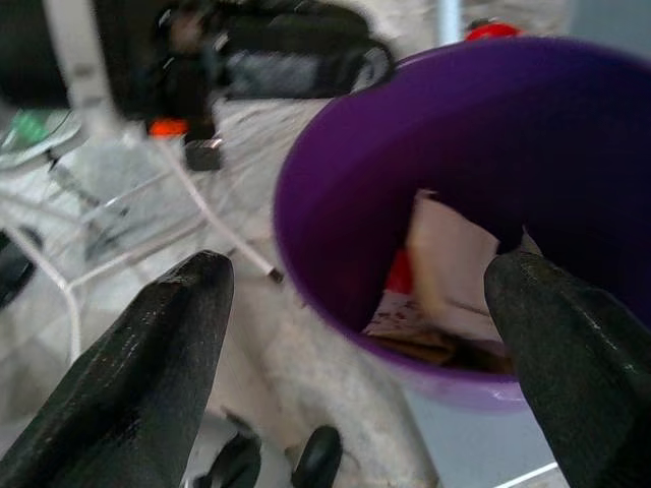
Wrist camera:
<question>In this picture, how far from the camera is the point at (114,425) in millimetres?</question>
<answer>55 mm</answer>
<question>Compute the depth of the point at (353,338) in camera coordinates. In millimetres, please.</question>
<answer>235 mm</answer>
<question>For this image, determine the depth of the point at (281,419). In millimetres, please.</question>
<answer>822 mm</answer>
